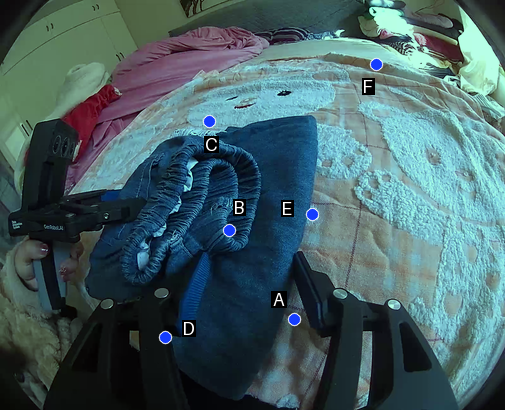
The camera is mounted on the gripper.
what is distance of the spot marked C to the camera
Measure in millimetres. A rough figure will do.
306
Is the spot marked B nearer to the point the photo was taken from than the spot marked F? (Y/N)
Y
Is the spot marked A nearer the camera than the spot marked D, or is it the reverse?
spot marked D
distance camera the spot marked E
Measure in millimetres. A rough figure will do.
137
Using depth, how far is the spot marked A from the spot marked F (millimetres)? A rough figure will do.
557
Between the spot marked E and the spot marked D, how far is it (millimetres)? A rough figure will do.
121
